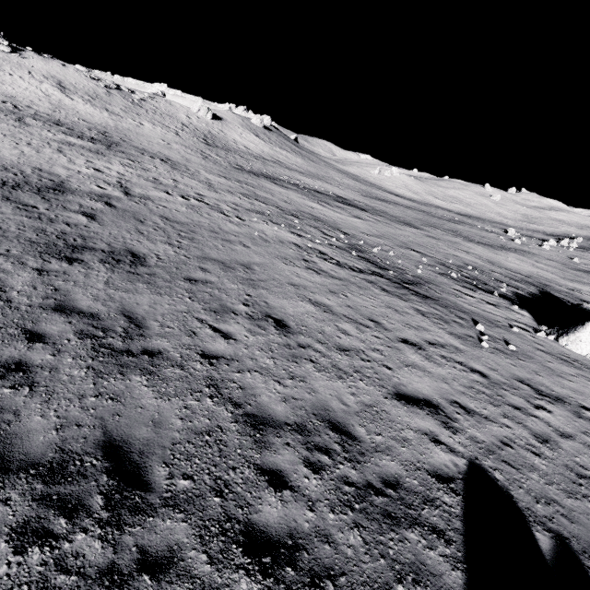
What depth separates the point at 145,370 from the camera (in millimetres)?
6406

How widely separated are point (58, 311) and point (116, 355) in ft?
7.23

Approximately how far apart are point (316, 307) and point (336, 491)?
22.1ft

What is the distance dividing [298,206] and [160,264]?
18.1 metres

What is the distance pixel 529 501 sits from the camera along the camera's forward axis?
623cm

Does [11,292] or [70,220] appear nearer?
[11,292]

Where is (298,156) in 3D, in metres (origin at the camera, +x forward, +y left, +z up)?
(68.19, -0.75, 32.07)

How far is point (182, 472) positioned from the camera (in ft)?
15.6

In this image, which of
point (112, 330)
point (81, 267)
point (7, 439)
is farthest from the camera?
point (81, 267)

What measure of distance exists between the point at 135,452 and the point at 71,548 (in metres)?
1.34

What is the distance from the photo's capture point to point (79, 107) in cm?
3650

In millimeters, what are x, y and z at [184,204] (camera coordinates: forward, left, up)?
(18141, 6774, 5584)

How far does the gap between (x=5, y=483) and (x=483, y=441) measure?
9.43m

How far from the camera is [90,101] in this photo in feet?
130

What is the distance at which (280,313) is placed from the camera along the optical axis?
10.1m

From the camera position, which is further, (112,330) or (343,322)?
(343,322)

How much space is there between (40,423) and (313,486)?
4.67m

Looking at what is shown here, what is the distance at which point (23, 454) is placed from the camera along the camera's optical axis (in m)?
4.34

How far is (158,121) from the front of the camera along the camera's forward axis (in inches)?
1761

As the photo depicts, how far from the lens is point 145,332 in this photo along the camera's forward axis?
7477 millimetres

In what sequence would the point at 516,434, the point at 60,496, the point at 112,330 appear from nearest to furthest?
the point at 60,496, the point at 112,330, the point at 516,434

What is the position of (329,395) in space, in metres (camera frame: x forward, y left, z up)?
(7.36, -0.86, -2.49)

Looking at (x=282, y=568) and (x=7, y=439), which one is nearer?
(x=282, y=568)
